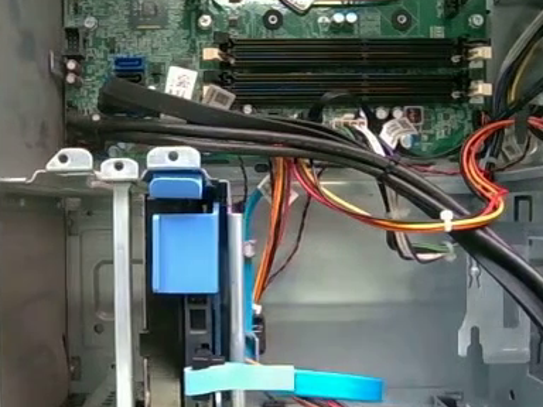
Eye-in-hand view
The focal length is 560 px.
A string stretched from point x=276, y=27 to point x=320, y=238 would measure 12.7 cm.
The range from the camera to point x=535, y=62 is 34.3 cm.
In this image, the depth of point x=129, y=58 is roughly 31.5 cm.
The direct distance between point x=463, y=402 and point x=129, y=58 works out to 28.4 cm.
The z-distance from the camera to point x=276, y=27 is 32.7 cm.
Comparing point x=381, y=240 with point x=123, y=190, the nearer to the camera is point x=123, y=190.
